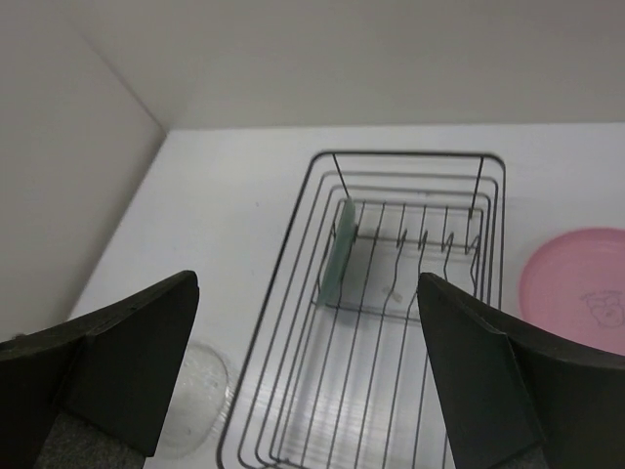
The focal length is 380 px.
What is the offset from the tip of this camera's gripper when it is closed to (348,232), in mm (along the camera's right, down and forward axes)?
(38, -19, 304)

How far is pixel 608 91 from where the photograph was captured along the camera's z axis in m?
0.519

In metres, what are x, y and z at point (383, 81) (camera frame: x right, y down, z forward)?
(0.098, -0.235, 0.599)

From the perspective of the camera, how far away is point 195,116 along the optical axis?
0.790 metres

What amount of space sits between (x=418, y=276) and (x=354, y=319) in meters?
0.107

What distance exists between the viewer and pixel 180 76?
69.9 cm

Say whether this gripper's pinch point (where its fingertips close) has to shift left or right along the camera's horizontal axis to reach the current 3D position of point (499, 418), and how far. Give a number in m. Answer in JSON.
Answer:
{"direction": "right", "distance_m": 0.044}

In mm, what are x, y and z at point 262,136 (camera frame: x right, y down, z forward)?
(-116, -188, 759)

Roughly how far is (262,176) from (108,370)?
632 millimetres

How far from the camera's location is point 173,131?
848mm

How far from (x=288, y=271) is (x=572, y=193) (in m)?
0.417

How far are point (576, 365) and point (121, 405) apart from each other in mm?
98

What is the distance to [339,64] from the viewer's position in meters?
0.591

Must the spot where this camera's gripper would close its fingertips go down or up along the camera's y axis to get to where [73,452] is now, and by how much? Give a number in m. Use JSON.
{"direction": "down", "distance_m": 0.026}

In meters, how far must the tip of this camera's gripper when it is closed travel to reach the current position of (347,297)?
0.398

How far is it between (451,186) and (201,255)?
0.422m

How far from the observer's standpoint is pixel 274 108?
71.4cm

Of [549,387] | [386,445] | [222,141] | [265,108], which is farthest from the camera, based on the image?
[222,141]

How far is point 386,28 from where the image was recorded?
1.705ft

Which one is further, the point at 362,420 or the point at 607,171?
the point at 607,171

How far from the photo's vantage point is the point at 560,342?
81 mm

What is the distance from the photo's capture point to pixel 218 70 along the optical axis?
66.3cm

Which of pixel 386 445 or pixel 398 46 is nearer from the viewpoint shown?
pixel 386 445

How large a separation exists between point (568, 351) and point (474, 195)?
497 mm

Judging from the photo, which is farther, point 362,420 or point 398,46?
point 398,46

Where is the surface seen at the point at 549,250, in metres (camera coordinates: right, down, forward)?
(0.289, 0.024, 0.481)

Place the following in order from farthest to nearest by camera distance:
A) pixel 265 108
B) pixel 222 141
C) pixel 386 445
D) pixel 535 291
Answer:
pixel 222 141 > pixel 265 108 > pixel 535 291 > pixel 386 445
